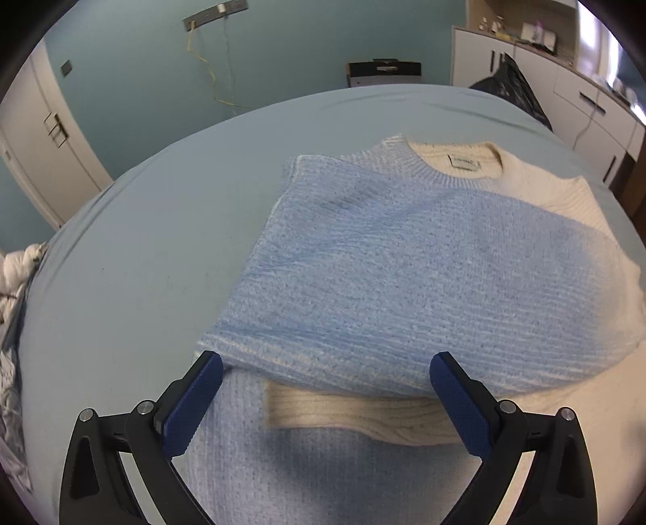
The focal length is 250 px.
### What is the depth value of the pale blue sheet seen at (x=133, y=259)? Answer in cm. Round it. Don't guess: give 'skip' if it isn't shown.
31 cm

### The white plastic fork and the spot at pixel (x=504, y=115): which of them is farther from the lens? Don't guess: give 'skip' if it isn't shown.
skip

### What's the 3D distance the spot at pixel (x=179, y=344) to the spot at pixel (x=141, y=210)? Answer in cm. Round it.
33 cm

### At which pixel can you see the black box, and how far away, in cm? Don't guess: give 'skip' if it isn't shown.
(x=384, y=73), 98 cm

